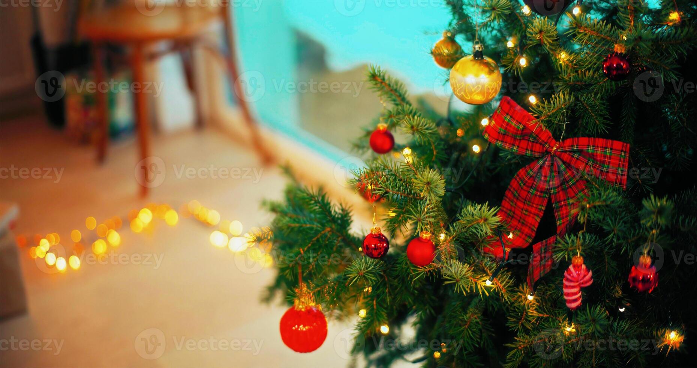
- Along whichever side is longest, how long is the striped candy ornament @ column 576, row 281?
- 2.3 inches
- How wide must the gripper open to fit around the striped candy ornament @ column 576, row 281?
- 1.1 inches
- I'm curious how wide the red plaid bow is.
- 6.8 inches
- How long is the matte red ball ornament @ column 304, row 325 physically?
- 3.3 inches
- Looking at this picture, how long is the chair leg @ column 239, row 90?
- 15.2 inches
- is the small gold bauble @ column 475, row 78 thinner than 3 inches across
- yes
